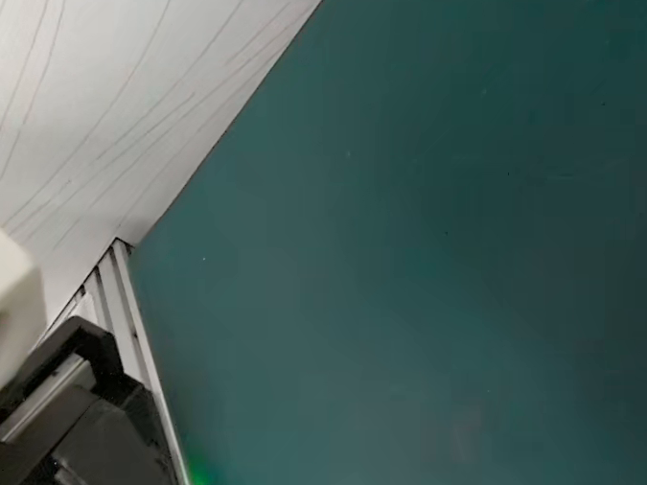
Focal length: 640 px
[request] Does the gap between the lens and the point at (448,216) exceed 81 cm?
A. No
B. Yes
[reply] A.
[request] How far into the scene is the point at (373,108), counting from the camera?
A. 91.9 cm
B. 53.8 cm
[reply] B.
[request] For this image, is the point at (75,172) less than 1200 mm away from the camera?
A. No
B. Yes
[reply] B.
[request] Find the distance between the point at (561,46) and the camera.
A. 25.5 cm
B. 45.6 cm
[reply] B.
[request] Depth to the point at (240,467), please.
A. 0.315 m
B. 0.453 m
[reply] B.
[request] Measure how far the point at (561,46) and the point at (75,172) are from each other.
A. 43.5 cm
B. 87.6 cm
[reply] A.
